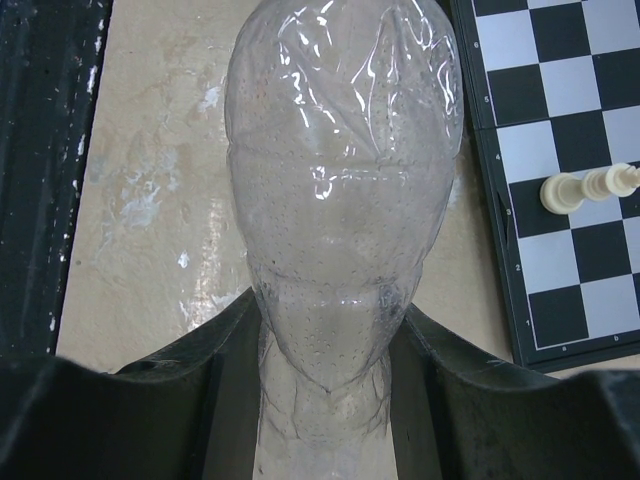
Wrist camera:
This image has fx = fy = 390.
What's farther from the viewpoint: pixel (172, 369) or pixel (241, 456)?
In this photo, of pixel (172, 369) and pixel (241, 456), the more distant one is pixel (241, 456).

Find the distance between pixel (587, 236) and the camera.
The distance from the camera to pixel (587, 236) comes out to 24.8 centimeters.

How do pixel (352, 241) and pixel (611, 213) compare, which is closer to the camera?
Comparing how far pixel (352, 241) and pixel (611, 213) are from the camera, the nearer is pixel (352, 241).

